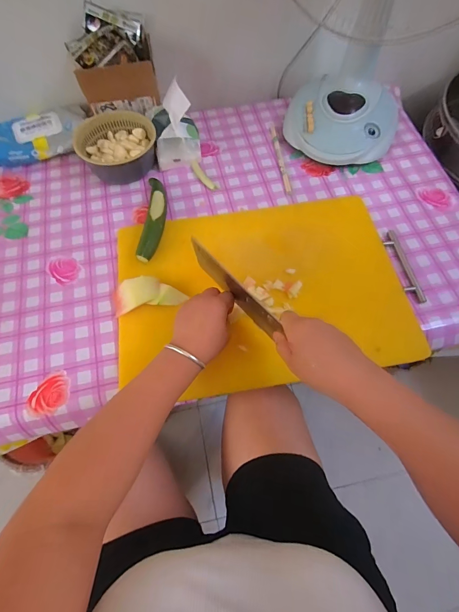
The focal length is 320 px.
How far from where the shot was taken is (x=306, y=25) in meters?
0.686

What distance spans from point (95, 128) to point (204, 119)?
24.7 centimetres

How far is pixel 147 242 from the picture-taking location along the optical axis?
1.784ft

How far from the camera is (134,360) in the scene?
1.606ft

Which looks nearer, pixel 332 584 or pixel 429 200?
pixel 332 584

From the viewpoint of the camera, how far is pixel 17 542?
260mm

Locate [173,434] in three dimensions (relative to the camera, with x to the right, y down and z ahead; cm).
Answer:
(-17.2, 39.4, 97.1)

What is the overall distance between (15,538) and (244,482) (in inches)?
15.17

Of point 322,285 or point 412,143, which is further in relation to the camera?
point 412,143

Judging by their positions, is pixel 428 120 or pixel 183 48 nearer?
pixel 183 48

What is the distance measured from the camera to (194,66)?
749 millimetres

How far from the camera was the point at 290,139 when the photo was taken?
2.276 feet

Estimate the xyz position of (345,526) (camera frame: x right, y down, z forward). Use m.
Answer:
(0.191, 0.363, 0.520)

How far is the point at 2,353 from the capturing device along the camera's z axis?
1.640ft

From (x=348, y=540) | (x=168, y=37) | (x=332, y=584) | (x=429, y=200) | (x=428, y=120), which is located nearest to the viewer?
(x=332, y=584)

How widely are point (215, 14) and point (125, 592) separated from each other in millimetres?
970

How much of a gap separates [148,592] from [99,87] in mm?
790

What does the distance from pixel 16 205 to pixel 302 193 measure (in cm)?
57.5

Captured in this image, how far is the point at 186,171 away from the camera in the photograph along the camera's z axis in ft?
2.185

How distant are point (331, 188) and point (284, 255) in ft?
0.623

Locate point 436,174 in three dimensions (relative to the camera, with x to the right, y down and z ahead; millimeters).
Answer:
(432, -275, 661)

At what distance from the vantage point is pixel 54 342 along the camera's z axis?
1.674ft

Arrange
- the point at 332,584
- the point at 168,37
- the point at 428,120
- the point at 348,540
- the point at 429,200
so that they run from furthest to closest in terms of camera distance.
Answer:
the point at 428,120 → the point at 168,37 → the point at 429,200 → the point at 348,540 → the point at 332,584
